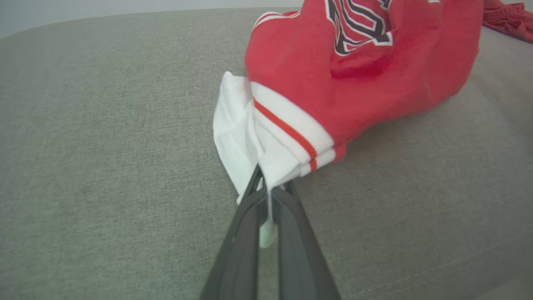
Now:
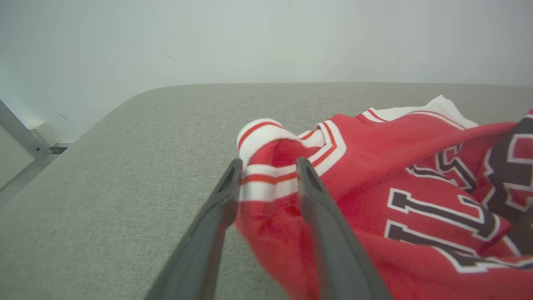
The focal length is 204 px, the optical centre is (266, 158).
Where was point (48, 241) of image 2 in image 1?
out of view
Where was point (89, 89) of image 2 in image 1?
out of view
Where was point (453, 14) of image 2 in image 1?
out of view
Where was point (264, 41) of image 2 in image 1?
out of view
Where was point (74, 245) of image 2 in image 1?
out of view
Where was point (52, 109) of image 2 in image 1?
out of view
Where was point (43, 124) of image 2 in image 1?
out of view
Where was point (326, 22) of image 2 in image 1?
out of view
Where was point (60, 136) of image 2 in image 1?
out of view
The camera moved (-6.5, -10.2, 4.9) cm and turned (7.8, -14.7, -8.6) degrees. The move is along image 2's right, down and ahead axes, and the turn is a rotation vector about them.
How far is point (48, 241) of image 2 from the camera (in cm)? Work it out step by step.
Match in image 1: out of view, so can't triangulate
Depth by eye ≈ 16.7 cm
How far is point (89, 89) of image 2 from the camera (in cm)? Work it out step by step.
Match in image 1: out of view, so can't triangulate
Depth by eye ≈ 60.2 cm
